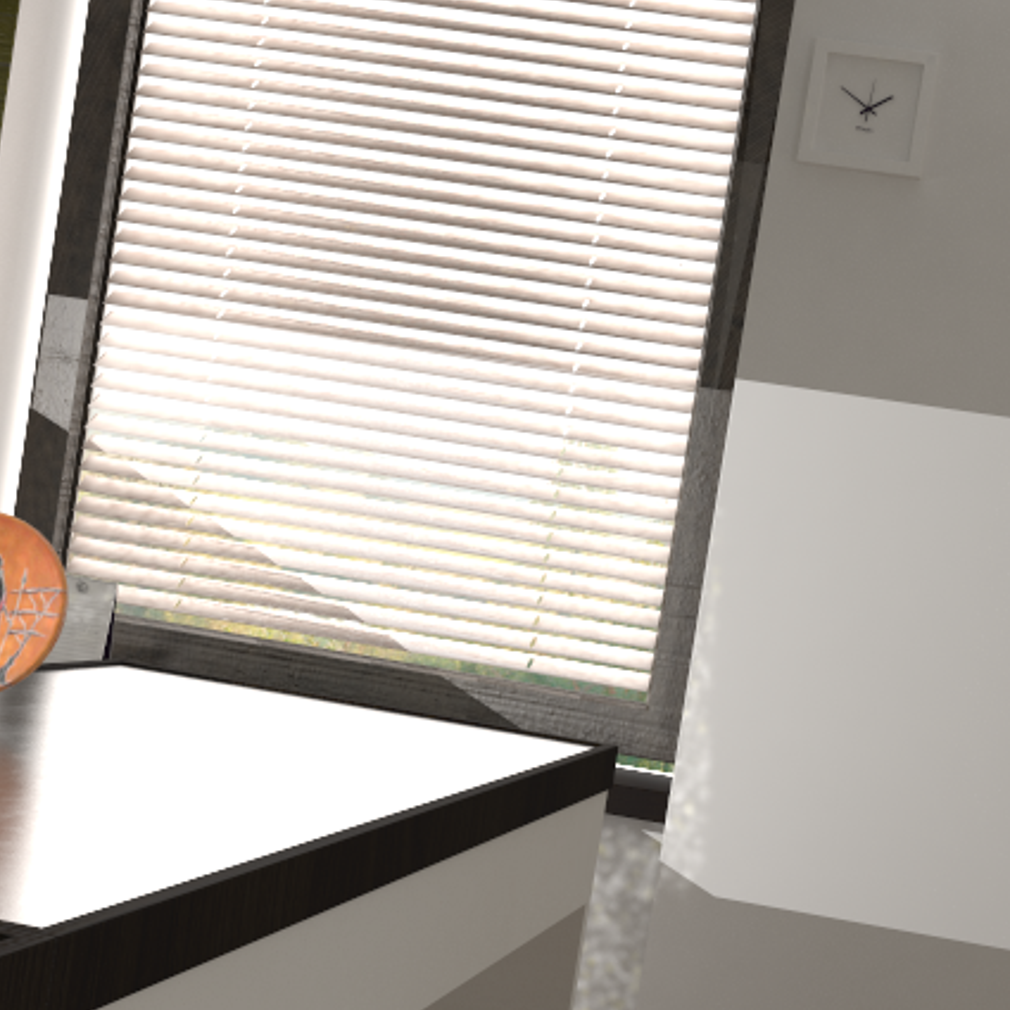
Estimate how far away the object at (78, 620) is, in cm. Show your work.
Endpoints: (92, 577), (70, 664)
Physical size ≈ 14.4 cm
Apparent size = √((92 − 70)² + (664 − 577)²) = 90 px
Focal length ≈ 2110 px
Depth = focal length × physical size ÷ apparent size = 2110 × 14.4 ÷ 90 = 337.6 cm
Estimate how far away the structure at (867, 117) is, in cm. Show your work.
Endpoints: (805, 98), (929, 117)
Physical size ≈ 18.2 cm
Apparent size = √((929 − 805)² + (117 − 98)²) = 125 px
Depth = focal length × physical size ÷ apparent size = 2110 × 18.2 ÷ 125 = 307.2 cm
